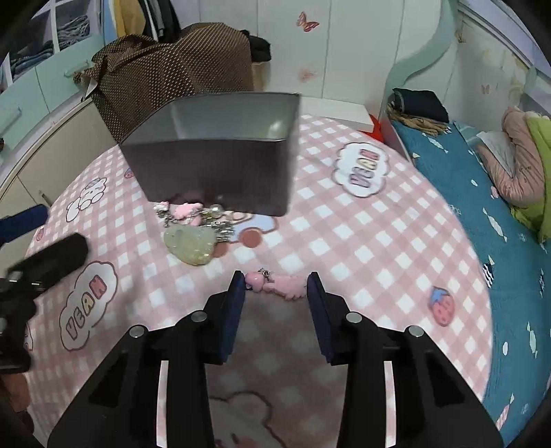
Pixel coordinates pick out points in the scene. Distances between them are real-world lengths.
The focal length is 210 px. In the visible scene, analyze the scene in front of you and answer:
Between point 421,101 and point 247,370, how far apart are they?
4.048 ft

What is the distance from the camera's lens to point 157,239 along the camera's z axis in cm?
15.7

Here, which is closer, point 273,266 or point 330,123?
point 273,266

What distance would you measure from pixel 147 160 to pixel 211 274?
102 mm

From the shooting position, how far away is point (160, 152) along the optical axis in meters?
0.133

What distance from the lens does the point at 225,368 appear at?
3.97 inches

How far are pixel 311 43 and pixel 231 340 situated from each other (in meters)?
1.313

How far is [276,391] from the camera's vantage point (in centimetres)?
9.2

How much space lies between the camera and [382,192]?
0.594ft

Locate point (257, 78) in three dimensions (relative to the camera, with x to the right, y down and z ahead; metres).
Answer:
(-0.107, -0.855, 1.035)

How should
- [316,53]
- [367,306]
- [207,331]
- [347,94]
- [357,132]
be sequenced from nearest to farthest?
1. [207,331]
2. [367,306]
3. [357,132]
4. [316,53]
5. [347,94]

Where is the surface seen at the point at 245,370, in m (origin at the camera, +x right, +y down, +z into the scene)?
(-0.017, 0.084, 0.100)

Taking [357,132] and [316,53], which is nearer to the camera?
[357,132]

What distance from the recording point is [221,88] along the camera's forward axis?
0.637m

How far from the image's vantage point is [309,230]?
0.159m

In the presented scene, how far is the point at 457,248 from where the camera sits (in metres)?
0.139

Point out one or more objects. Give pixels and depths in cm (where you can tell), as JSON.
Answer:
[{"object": "pink charm", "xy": [275, 286], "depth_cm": 12.8}, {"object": "pale green stone pendant", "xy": [191, 244], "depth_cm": 14.2}, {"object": "blue bed", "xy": [482, 193]}]

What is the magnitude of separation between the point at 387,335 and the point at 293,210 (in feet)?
0.393
